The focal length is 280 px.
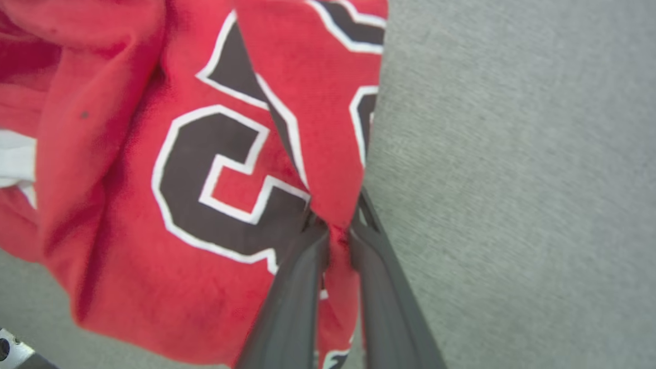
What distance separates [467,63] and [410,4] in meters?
0.04

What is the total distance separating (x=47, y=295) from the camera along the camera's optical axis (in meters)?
0.14

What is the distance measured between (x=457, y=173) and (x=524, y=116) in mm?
49

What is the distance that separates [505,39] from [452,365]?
0.17 m

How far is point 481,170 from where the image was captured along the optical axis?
5.25 inches

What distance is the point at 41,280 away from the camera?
0.14 m

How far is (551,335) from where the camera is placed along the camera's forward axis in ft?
0.43

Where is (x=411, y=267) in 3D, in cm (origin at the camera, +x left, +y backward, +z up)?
(-4.0, -13.1, -4.0)

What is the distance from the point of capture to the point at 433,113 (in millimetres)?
135

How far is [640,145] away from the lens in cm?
13.8

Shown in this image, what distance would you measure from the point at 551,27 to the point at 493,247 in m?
0.13

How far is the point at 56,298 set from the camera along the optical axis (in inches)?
5.45

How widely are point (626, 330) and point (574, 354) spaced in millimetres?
33

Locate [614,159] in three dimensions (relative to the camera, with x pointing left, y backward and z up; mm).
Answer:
(-156, -137, 13)

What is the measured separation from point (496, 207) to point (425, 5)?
0.11 meters

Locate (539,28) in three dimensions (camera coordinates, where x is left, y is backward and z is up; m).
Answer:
(-0.120, -0.143, 0.088)

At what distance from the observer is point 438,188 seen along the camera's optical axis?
13.2cm

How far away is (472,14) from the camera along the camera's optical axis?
0.14 m
